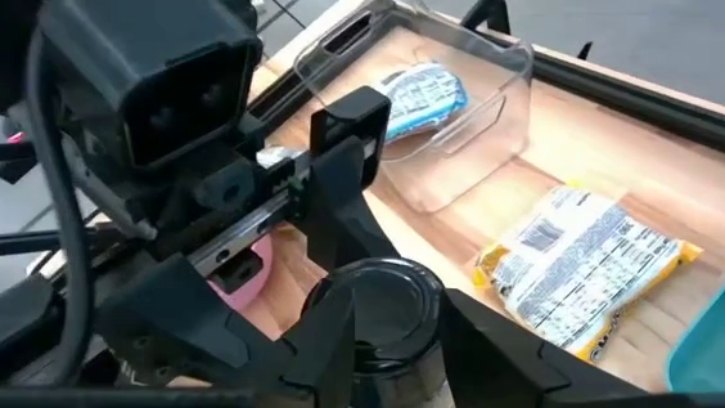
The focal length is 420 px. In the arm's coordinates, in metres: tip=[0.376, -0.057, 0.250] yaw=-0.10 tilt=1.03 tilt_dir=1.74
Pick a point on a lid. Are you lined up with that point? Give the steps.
Lid: pixel (395, 288)
Going straight down, the gripper lands at: (408, 314)
Gap right in the picture ≈ -0.004 m
Gap up in the picture ≈ 0.011 m
Picture right, in the arm's axes = (cos(yaw), sin(yaw)) = (cos(-0.10), sin(-0.10)) = (0.995, -0.100)
Picture up, in the arm's axes = (-sin(yaw), cos(yaw)) = (0.100, 0.995)
Move = gap right × picture right + gap up × picture up = -0.004 × (0.995, -0.100) + 0.011 × (0.100, 0.995) = (-0.003, 0.011) m
Goal = tip + move = (0.376, -0.057) + (-0.003, 0.011) = (0.373, -0.046) m
Distance to move = √((-0.003)² + 0.011²) = 0.011 m
Lined up (within 0.02 m)? 0.011 < 0.02, so yes
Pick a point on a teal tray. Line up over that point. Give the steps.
Teal tray: pixel (717, 362)
Going straight down, the gripper lands at: (408, 314)
Gap right in the picture ≈ 0.140 m
Gap up in the picture ≈ 0.043 m (measured in the arm's xy plane; from this camera angle, the point appears below the landing spot)
Picture right, in the arm's axes = (cos(yaw), sin(yaw)) = (cos(-0.10), sin(-0.10)) = (0.995, -0.100)
Picture up, in the arm's axes = (-sin(yaw), cos(yaw)) = (0.100, 0.995)
Move = gap right × picture right + gap up × picture up = 0.140 × (0.995, -0.100) + 0.043 × (0.100, 0.995) = (0.144, 0.029) m
Goal = tip + move = (0.376, -0.057) + (0.144, 0.029) = (0.520, -0.028) m
Distance to move = √(0.144² + 0.029²) = 0.147 m
Lined up before the move (within 0.02 m)? 0.147 ≥ 0.02, so no
